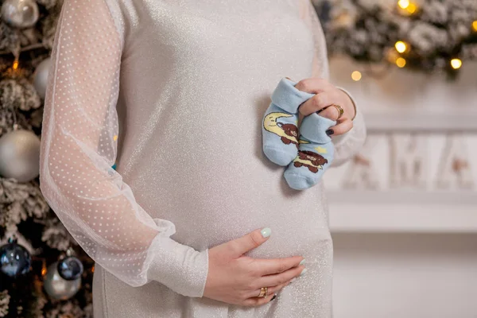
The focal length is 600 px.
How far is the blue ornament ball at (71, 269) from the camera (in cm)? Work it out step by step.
Edge pixels: (57, 268), (83, 268)
Physical size: about 6.3 cm
Size in pixels = 83 - 57 = 26 px
Depth = focal length * physical size / size in pixels = 600 * 6.3 / 26 = 145.4 cm
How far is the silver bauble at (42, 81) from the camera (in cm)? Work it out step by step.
Edge pixels: (49, 57), (41, 99)
Physical size: about 10.3 cm
Size in pixels = sqrt((49 - 41)^2 + (99 - 57)^2) = 43 px
Depth = focal length * physical size / size in pixels = 600 * 10.3 / 43 = 143.7 cm
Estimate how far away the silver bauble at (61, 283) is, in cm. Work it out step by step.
Edge pixels: (64, 258), (64, 300)
Physical size: about 10.3 cm
Size in pixels = 300 - 258 = 42 px
Depth = focal length * physical size / size in pixels = 600 * 10.3 / 42 = 147.1 cm
